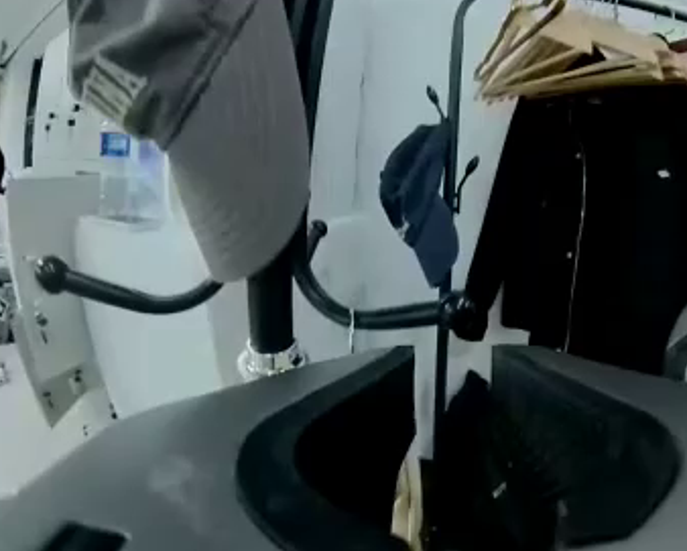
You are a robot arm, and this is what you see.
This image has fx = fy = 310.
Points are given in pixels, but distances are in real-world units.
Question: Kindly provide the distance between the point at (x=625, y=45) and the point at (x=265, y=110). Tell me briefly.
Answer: The distance is about 20 inches.

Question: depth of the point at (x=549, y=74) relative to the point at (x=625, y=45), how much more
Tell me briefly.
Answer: The point at (x=549, y=74) is farther by 6 inches.

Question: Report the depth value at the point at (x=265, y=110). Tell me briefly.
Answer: Roughly 5 inches.

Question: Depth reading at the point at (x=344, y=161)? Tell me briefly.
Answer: Around 27 inches.

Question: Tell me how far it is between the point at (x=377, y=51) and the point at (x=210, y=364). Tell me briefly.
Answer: approx 31 inches

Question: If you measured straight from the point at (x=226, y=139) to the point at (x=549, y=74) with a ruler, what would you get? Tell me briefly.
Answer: 23 inches or so.

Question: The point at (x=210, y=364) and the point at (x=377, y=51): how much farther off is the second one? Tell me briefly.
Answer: Looks like 10 inches.

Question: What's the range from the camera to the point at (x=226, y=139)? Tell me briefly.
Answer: It's roughly 5 inches from the lens.

